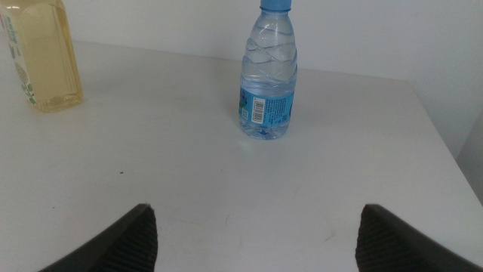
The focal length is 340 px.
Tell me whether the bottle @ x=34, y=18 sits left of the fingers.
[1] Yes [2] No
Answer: [1] Yes
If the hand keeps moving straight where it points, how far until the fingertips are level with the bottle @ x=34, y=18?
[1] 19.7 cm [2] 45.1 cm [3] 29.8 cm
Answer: [3] 29.8 cm
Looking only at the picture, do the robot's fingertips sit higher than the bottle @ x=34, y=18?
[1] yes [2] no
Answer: [2] no
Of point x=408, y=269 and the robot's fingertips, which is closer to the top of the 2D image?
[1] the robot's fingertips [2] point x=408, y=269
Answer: [1] the robot's fingertips
